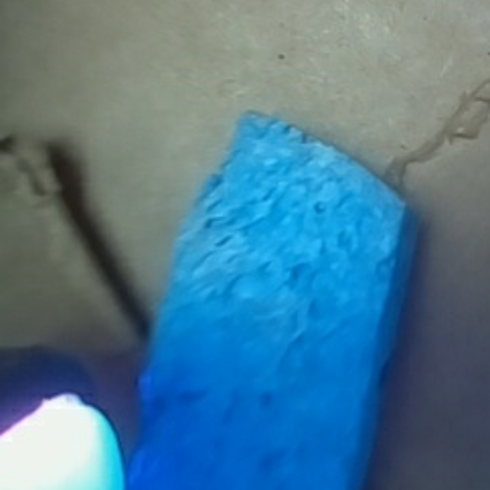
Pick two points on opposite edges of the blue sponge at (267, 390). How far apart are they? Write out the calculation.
True span ≈ 2.6 cm
Opposite edges: (149, 366), (375, 413)
Apparent span = sqrt((375 - 149)^2 + (413 - 366)^2) = 231 px
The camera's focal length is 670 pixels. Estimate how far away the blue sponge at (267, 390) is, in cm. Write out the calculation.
Depth = focal length * true span / apparent span = 670 * 2.6 / 231 = 7.5 cm
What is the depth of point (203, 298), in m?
0.075
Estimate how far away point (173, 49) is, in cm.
9.7
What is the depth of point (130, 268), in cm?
9.6
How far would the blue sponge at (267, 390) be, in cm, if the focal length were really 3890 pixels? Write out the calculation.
Depth = focal length * true span / apparent span = 3890 * 2.6 / 231 = 43.8 cm
